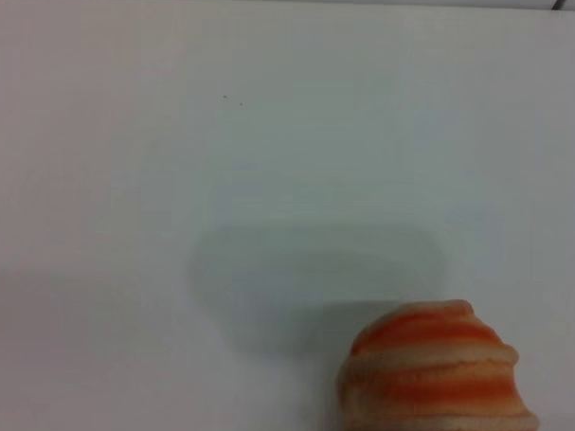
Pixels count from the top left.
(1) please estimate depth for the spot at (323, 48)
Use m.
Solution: 0.315m.
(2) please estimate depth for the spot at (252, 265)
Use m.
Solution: 0.252m.
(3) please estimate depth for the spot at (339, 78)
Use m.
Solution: 0.305m.
